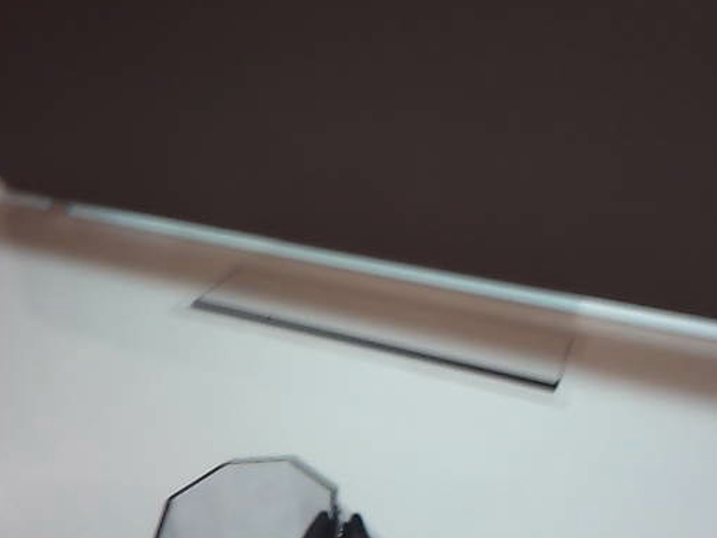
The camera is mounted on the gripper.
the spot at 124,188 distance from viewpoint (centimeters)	82.4
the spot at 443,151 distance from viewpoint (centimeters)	61.4
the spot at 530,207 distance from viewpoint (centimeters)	60.2
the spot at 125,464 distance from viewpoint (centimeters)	46.3
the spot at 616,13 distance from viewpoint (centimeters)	49.6
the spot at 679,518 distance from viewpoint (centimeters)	40.7
